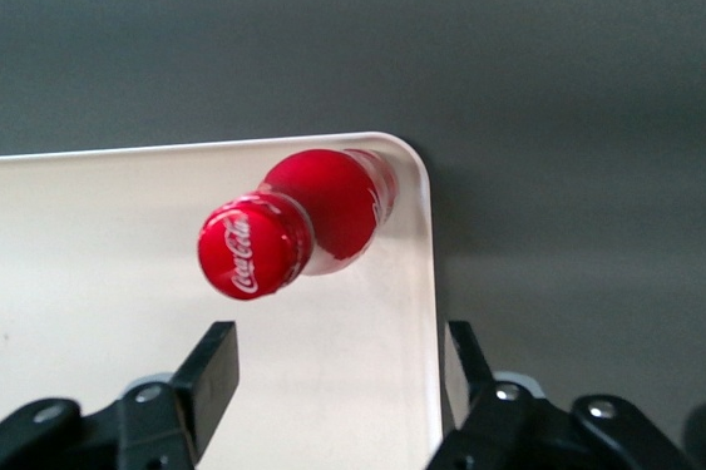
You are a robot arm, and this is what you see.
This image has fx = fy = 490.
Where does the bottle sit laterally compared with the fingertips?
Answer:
11 mm to the left
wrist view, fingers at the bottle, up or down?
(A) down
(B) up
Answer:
(B)
